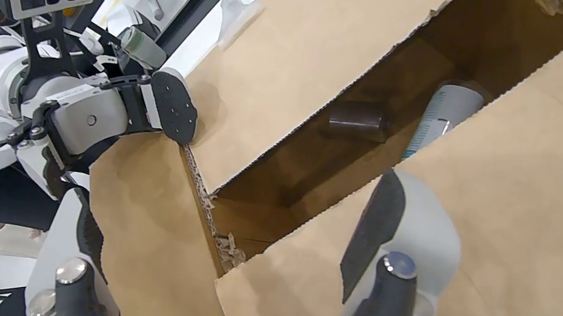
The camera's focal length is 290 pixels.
Does the part of the box seen at (404,0) lie within pixel columns 0 to width / 2?
=> no
To spot the box seen at (404,0) near the beginning of an edge-to-edge sweep of the photo, should the sweep begin at the left or right edge?
=> right
